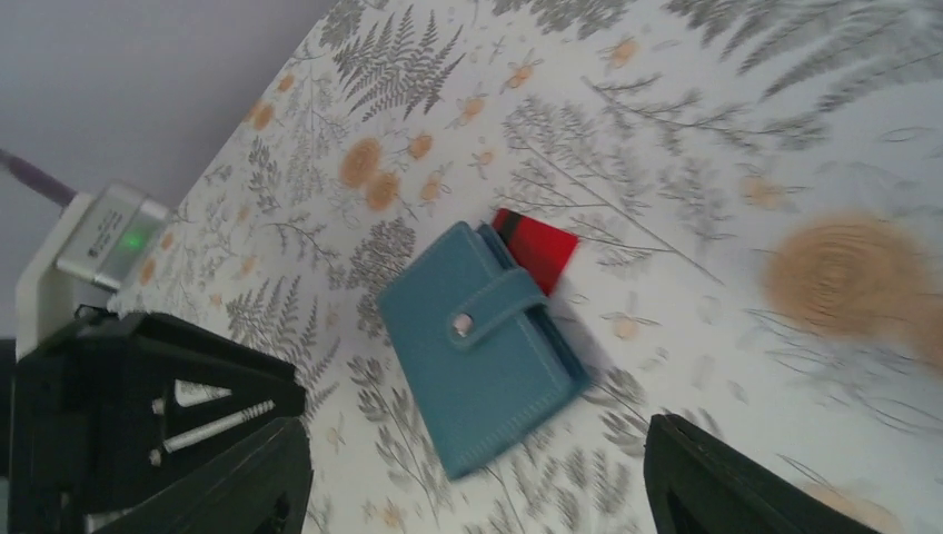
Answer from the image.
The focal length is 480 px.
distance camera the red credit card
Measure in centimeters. 24.1
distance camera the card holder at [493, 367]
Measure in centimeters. 20.7
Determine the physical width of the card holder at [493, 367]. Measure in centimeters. 7.6
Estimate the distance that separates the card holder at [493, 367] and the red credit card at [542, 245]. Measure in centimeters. 6.9
